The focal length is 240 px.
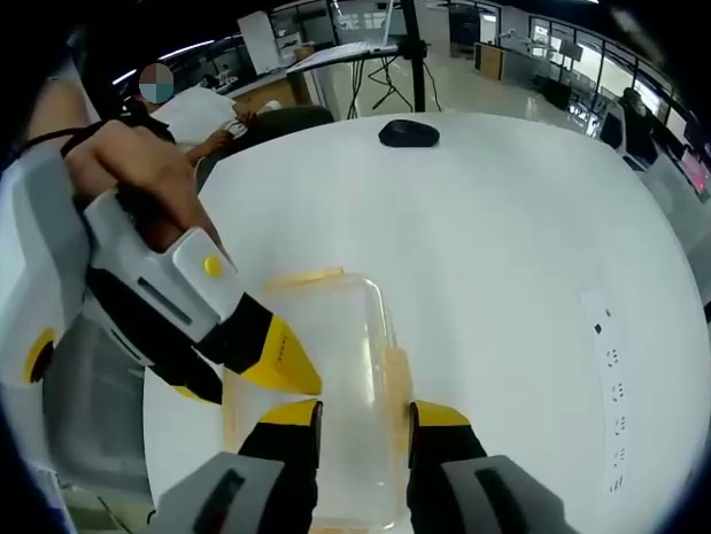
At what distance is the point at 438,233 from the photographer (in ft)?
0.838

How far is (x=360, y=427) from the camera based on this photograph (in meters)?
0.167

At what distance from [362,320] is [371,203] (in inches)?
5.94

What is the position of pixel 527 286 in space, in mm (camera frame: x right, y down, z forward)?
(177, 17, 203)

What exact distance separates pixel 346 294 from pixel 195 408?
0.707ft

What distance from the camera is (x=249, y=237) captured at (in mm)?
306

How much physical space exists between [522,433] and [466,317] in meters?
0.124

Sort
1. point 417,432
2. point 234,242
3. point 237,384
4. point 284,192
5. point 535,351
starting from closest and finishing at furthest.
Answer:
point 417,432 → point 535,351 → point 237,384 → point 234,242 → point 284,192

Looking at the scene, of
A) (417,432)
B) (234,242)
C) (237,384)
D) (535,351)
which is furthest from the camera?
(234,242)

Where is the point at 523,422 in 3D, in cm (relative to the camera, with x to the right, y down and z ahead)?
(14.5, 13.0, 13.8)

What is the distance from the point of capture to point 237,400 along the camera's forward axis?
0.626ft

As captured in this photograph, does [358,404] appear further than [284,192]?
No

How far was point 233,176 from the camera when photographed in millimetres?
418

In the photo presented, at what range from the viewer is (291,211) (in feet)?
1.036

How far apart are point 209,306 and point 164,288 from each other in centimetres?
1.8

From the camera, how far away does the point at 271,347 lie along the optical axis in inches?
3.42

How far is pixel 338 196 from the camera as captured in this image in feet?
1.028

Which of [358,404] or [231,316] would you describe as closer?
[231,316]

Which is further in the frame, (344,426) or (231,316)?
(344,426)

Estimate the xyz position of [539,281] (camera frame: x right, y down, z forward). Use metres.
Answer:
(0.195, 0.012, 0.203)

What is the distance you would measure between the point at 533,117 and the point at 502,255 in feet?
10.255

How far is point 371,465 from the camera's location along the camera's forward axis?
0.481 feet

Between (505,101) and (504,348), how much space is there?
3.306 meters
